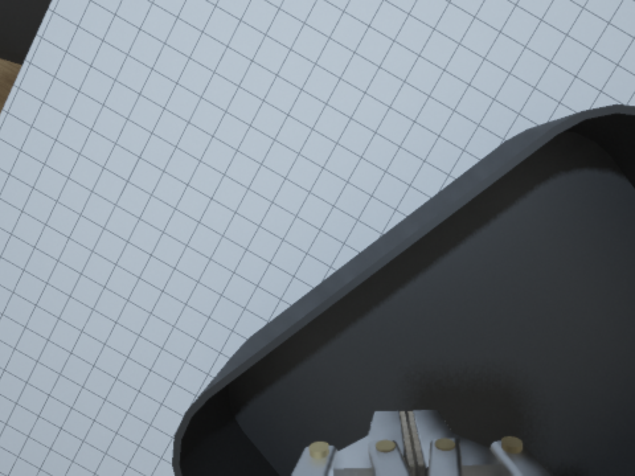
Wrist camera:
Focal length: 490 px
| the bin at pixel [532, 319] depth estimate (centimetres) | 26 |
| the point at [304, 179] camera depth (centimetres) | 27 |
| the point at [326, 99] depth estimate (centimetres) | 26 |
| camera range to the point at [138, 122] (centimetres) | 28 |
